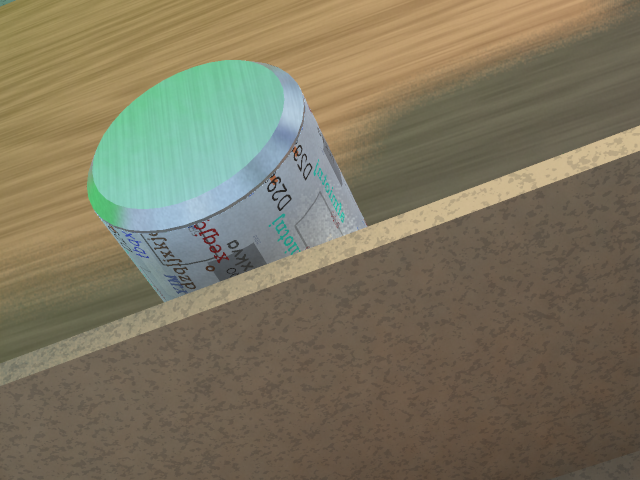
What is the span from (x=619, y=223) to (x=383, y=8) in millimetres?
298

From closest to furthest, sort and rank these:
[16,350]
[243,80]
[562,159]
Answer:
[562,159], [243,80], [16,350]

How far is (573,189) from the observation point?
214 millimetres

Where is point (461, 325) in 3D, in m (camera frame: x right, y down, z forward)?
(0.034, 0.021, 0.240)

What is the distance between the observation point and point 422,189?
401 millimetres

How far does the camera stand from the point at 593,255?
0.753ft

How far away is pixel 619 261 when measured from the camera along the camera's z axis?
9.14 inches

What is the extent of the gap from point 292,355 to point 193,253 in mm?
41

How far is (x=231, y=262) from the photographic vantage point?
26.1cm

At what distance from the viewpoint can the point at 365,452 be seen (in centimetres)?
27.2

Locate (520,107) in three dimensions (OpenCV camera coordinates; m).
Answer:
(0.084, -0.055, 0.412)

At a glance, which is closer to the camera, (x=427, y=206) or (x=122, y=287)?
(x=427, y=206)

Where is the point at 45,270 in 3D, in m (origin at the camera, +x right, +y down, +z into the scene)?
(-0.127, 0.014, 0.455)

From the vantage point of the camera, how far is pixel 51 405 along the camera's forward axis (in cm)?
24.0

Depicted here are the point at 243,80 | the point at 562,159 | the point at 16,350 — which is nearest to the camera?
the point at 562,159

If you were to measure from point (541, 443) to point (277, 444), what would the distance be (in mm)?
76

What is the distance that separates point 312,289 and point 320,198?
0.051 metres

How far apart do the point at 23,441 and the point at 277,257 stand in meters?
0.080

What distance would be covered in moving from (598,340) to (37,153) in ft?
1.175

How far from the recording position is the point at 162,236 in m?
0.255

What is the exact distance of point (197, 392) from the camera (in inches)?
9.62

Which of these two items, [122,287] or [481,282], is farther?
[122,287]
